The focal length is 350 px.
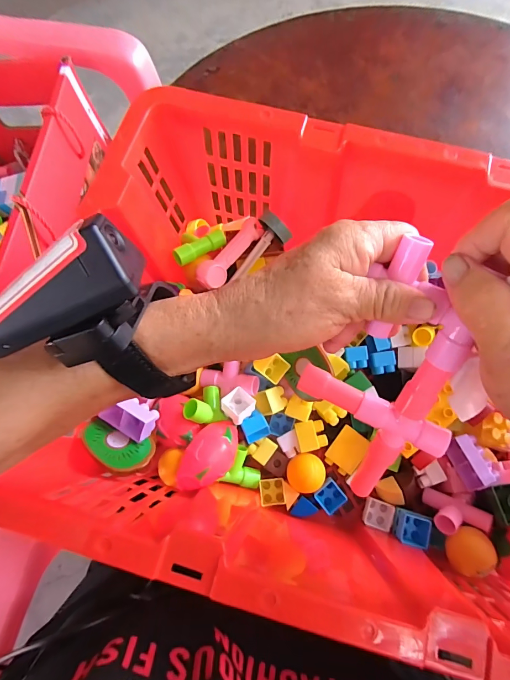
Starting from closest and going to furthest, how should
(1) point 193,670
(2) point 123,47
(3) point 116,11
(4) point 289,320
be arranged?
(4) point 289,320 → (1) point 193,670 → (2) point 123,47 → (3) point 116,11

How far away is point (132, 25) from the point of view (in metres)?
1.359

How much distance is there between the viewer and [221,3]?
1.328 metres

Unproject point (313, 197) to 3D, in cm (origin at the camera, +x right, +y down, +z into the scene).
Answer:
(5.8, -13.9, 34.6)

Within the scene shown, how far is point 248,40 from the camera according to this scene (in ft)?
1.837

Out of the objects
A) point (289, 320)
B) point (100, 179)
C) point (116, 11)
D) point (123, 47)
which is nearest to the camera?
point (289, 320)

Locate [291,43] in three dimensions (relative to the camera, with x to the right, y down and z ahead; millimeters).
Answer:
(58, -456, 555)

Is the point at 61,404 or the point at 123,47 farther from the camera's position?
the point at 123,47

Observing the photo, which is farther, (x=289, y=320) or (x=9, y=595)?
(x=9, y=595)

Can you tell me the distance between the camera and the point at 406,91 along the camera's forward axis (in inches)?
20.17

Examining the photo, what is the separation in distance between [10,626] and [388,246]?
43.1 cm

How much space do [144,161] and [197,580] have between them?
0.324 m

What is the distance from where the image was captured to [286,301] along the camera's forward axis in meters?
0.169

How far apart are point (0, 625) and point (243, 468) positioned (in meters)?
0.238

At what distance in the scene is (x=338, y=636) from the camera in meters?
0.186

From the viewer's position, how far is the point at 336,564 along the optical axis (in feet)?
1.037

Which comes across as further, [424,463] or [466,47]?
[466,47]

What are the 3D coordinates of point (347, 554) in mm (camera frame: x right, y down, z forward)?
(87, 201, 321)

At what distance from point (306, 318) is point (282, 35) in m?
0.607

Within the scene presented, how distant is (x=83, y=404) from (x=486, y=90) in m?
0.670

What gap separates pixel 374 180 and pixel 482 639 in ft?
1.094

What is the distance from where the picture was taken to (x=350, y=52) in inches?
21.52

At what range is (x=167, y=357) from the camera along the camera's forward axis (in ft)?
0.593
